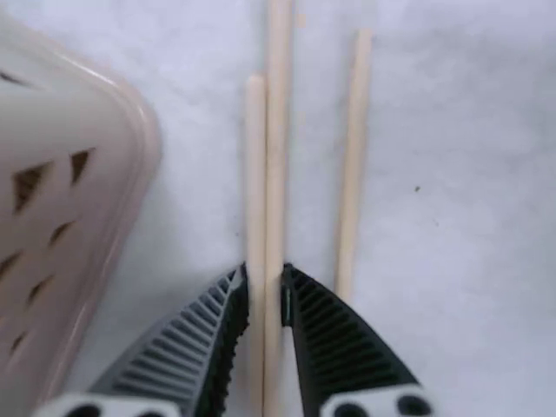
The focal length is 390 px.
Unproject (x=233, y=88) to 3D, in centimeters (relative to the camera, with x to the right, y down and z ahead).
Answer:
(-1.4, -3.9, 12.4)

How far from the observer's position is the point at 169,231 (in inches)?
5.55

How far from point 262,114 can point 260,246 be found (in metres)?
0.04

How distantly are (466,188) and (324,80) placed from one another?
0.06 meters

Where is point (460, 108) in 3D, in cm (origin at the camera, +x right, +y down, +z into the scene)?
(5.5, -3.1, 11.9)

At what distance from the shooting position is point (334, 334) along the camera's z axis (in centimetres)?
9.9

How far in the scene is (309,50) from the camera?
11.9 centimetres

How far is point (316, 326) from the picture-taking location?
0.10 m

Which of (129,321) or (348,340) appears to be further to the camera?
(129,321)

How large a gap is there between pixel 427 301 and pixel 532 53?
8.4cm

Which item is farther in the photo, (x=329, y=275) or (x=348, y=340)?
(x=329, y=275)

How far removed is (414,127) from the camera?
0.12 metres

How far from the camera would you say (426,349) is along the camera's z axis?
0.14 m

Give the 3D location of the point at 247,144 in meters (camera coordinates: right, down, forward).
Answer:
(-0.010, -0.021, 0.126)

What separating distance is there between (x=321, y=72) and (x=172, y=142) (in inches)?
2.09

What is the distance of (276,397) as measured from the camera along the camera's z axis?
0.15 meters

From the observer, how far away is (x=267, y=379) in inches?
5.54

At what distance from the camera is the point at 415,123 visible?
0.12 m

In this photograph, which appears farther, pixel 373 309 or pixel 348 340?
pixel 373 309

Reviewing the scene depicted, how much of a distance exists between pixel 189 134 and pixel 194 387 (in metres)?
0.08
